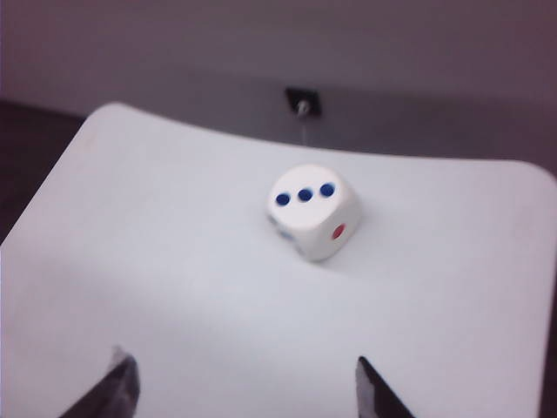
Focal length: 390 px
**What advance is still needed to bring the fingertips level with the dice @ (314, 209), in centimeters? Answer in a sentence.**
Measured along the approach axis, the fingertips are short of the dice @ (314, 209) by 28.8cm.

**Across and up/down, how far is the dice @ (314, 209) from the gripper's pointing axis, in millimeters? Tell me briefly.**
You'd move 35mm to the right and 135mm down.

